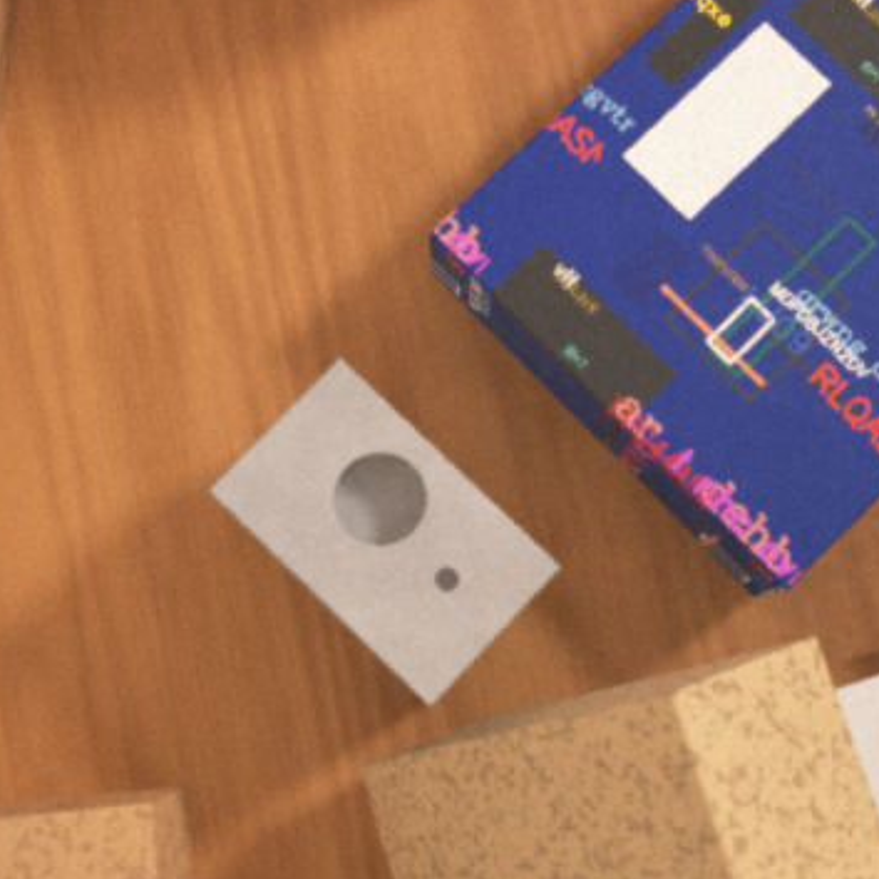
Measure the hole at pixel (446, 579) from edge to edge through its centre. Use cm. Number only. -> 0.6
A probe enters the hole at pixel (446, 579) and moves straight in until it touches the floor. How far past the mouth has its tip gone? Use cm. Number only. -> 0.4
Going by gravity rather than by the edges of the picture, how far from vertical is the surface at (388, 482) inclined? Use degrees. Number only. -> 90
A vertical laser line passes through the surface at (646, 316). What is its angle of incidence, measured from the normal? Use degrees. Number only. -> 0
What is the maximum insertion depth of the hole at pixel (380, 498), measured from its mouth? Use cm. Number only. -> 1.0
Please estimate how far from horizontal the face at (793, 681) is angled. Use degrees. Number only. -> 35
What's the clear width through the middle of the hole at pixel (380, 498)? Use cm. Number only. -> 2.2
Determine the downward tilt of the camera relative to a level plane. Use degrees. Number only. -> 81
